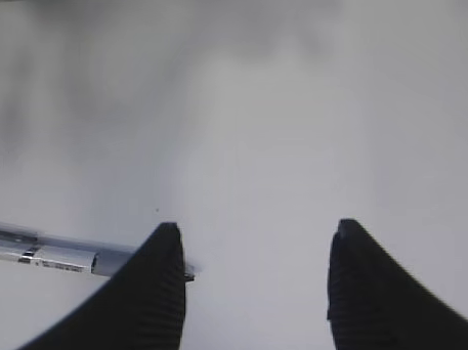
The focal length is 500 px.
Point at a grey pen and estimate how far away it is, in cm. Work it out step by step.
Location: (34, 251)
Edge pixels: (28, 264), (34, 231)
Span in the image = √((34 − 28)² + (264 − 231)²) = 34 px
True span ≈ 1.8 cm
Depth = focal length × true span ÷ span in the image = 500 × 1.8 ÷ 34 = 26.5 cm
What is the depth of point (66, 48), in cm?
27.7
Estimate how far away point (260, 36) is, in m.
0.278
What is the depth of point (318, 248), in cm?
28.7
